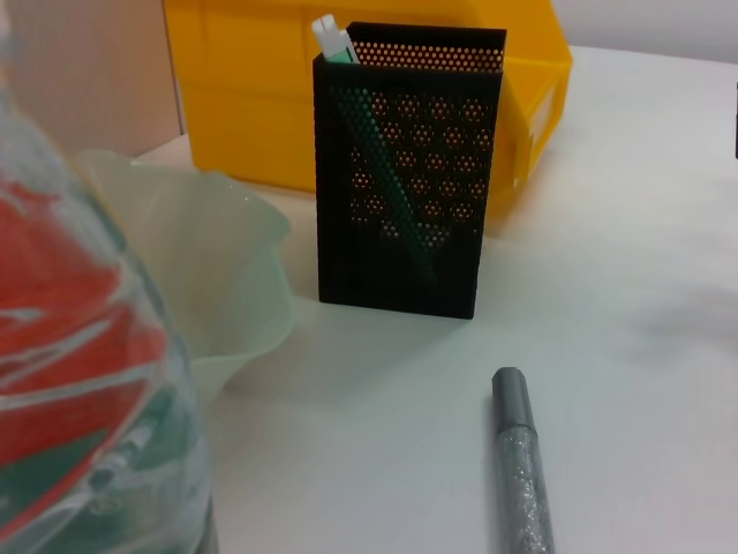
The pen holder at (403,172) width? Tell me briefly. Around 7.0 centimetres across.
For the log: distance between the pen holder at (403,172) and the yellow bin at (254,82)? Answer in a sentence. My estimate is 15.1 centimetres.
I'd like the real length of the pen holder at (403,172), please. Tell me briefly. close to 12.9 centimetres
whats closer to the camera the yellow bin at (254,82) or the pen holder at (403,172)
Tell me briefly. the pen holder
